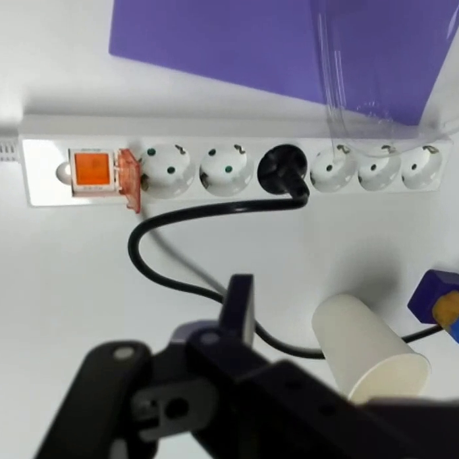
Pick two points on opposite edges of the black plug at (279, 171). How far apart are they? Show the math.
Physical span ≈ 3.6 cm
Edges: (257, 171), (306, 171)
Span in pixels = 306 − 257 = 49 px
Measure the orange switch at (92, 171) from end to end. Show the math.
Physical span ≈ 2.1 cm
Edges: (92, 153), (92, 185)
Span in pixels = 185 − 153 = 32 px
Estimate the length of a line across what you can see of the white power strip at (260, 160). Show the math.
Physical span ≈ 31.8 cm
Edges: (21, 160), (446, 160)
Span in pixels = 446 − 21 = 425 px
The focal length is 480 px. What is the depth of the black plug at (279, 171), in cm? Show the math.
Depth = focal length × physical span ÷ span in pixels = 480 × 3.6 ÷ 49 = 35.3 cm
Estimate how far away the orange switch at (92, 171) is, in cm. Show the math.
Depth = focal length × physical span ÷ span in pixels = 480 × 2.1 ÷ 32 = 31.5 cm
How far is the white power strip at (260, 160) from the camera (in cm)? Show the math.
Depth = focal length × physical span ÷ span in pixels = 480 × 31.8 ÷ 425 = 35.9 cm
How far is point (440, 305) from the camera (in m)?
0.53
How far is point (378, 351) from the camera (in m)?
0.43
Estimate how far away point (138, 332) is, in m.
0.43
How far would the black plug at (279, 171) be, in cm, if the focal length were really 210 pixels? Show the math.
Depth = focal length × physical span ÷ span in pixels = 210 × 3.6 ÷ 49 = 15.4 cm
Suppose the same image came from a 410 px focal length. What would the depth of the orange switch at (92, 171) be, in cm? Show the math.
Depth = focal length × physical span ÷ span in pixels = 410 × 2.1 ÷ 32 = 26.9 cm
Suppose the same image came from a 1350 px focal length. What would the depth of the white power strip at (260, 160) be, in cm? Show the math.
Depth = focal length × physical span ÷ span in pixels = 1350 × 31.8 ÷ 425 = 101.0 cm
